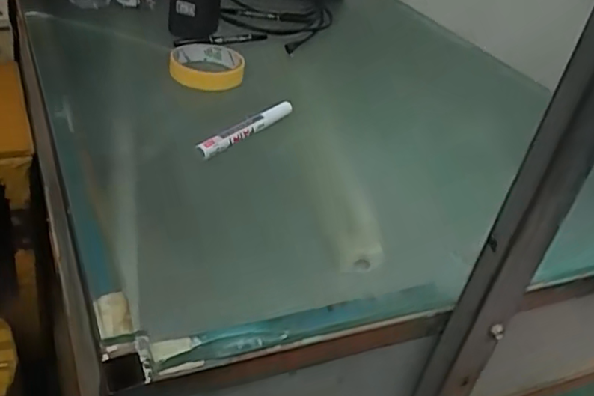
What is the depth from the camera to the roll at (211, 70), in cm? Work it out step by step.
Edges: (168, 66), (245, 66)
Real size across the line of sight ≈ 9.4 cm
Size in pixels = 245 - 168 = 77 px
Focal length ≈ 590 px
Distance from the camera = focal length * real size / size in pixels = 590 * 9.4 / 77 = 72.0 cm
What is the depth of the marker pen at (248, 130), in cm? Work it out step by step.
Edges: (199, 153), (292, 106)
Real size across the line of sight ≈ 10.6 cm
Size in pixels = sqrt((292 - 199)^2 + (153 - 106)^2) = 104 px
Distance from the camera = focal length * real size / size in pixels = 590 * 10.6 / 104 = 60.1 cm
